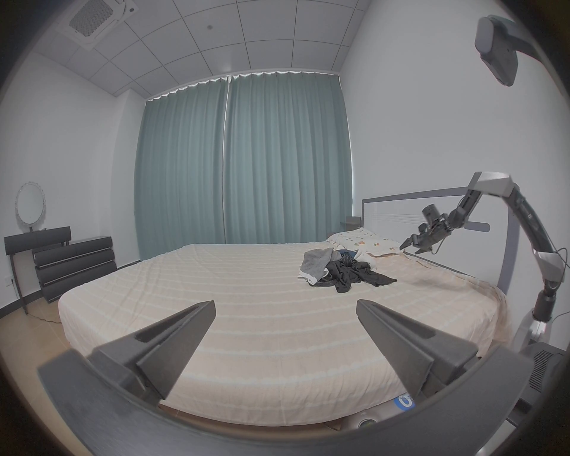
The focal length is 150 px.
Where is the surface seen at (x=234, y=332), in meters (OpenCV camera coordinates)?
(-0.143, 0.303, 0.381)

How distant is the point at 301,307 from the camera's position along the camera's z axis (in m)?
0.508

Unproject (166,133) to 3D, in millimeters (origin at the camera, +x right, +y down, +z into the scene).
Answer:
(-1807, -1445, 1776)

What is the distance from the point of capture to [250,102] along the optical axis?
1768 mm

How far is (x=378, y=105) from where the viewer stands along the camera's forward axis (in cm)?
108.0

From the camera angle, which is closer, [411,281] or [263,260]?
[411,281]

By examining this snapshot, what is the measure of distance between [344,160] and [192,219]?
7.323ft

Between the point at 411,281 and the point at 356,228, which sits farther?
the point at 356,228

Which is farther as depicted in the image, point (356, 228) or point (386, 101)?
point (356, 228)

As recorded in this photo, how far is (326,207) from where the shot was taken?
6.548ft

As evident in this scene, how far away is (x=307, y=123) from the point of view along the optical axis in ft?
5.997

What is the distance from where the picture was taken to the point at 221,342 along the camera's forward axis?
13.21 inches

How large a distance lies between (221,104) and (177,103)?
837 mm

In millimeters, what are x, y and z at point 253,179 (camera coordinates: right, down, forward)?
(-398, -617, 1901)

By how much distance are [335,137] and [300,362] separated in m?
2.297

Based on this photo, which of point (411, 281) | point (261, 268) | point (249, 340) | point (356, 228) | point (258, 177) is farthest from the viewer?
point (258, 177)

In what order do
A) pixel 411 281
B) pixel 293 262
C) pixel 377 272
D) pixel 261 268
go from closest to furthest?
pixel 411 281 < pixel 377 272 < pixel 261 268 < pixel 293 262

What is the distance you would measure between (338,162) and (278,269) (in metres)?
1.694

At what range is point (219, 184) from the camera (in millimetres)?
1894

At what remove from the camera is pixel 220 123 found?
1792 millimetres

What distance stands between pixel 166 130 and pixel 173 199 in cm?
112.6

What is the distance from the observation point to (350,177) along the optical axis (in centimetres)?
192.6

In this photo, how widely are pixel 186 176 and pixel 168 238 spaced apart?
95.7 cm
